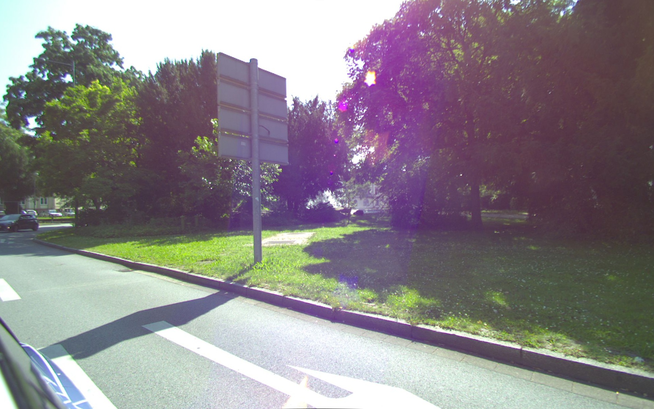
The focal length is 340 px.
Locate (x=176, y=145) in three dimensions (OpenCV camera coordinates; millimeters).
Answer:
(-9622, -3709, 22462)

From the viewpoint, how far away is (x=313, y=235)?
14904 millimetres

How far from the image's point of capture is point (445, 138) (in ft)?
39.7

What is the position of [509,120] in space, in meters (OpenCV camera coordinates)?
(5.37, -2.31, 9.76)

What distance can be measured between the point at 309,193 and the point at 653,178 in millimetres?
20240

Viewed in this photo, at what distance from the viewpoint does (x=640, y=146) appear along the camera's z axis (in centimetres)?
844

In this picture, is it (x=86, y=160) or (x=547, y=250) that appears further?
(x=86, y=160)

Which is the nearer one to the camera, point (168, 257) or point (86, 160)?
point (168, 257)

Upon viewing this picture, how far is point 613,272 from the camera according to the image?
5.84 m

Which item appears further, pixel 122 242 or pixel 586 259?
pixel 122 242

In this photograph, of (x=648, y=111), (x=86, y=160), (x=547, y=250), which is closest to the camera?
(x=547, y=250)

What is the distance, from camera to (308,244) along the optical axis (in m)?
10.7

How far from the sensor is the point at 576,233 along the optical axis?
10.0 meters

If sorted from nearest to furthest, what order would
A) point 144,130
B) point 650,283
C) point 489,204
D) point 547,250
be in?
point 650,283
point 547,250
point 144,130
point 489,204

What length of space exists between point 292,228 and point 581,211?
14246 millimetres

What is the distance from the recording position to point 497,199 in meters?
32.0

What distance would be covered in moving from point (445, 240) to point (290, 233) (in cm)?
815

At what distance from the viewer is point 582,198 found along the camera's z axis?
34.2ft

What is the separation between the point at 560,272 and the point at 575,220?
554cm

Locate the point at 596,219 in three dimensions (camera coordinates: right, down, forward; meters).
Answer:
(8.21, 0.47, 10.16)

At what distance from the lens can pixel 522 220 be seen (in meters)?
20.8

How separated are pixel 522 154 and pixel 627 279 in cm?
401

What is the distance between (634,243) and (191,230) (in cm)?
1741
